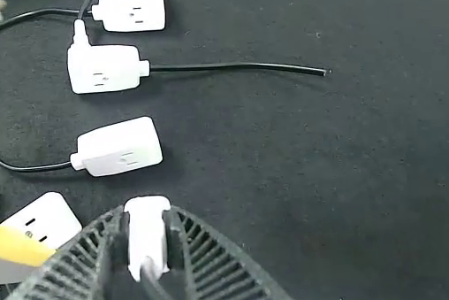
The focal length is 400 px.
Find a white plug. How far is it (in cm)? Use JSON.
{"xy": [148, 236], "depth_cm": 12.1}
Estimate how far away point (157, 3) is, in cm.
29.3
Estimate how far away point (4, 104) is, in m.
0.288
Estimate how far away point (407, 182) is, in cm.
23.9
